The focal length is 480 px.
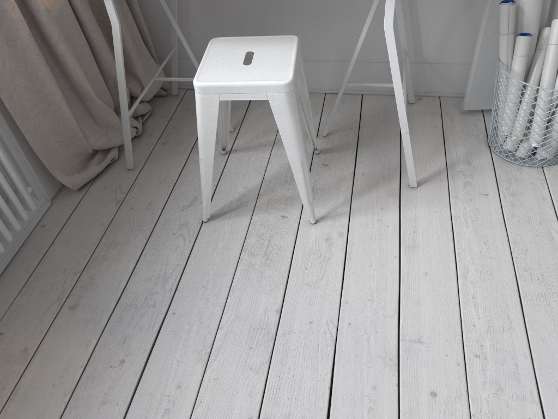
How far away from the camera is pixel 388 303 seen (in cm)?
144

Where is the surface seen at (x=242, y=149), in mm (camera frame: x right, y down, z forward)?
(-155, -244, 2033)

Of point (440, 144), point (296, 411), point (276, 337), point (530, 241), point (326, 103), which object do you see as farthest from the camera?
point (326, 103)

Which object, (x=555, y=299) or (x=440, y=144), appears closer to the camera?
(x=555, y=299)

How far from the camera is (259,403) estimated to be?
4.13ft

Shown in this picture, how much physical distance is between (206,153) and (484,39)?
3.79 feet

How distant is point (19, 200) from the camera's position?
1610 mm

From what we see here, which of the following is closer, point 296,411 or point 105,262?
point 296,411

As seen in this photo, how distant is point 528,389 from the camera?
123 centimetres

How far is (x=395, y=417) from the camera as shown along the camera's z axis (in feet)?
3.97

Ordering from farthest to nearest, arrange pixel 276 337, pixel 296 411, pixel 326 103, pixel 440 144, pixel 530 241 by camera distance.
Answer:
pixel 326 103, pixel 440 144, pixel 530 241, pixel 276 337, pixel 296 411

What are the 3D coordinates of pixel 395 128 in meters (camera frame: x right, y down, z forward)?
(0.50, -0.34, 2.06)

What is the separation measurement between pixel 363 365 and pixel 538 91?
1.18 meters

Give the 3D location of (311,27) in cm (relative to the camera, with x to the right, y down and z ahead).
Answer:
(14, -78, 209)

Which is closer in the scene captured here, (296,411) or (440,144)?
(296,411)

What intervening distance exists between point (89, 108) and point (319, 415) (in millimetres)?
1376

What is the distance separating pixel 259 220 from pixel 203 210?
20 centimetres

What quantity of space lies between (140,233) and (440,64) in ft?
4.76

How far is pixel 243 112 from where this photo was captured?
7.31 ft

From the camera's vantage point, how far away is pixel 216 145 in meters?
2.07

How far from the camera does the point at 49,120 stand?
1.74m

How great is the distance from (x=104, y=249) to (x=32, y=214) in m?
0.35

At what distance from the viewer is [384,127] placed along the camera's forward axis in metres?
2.07
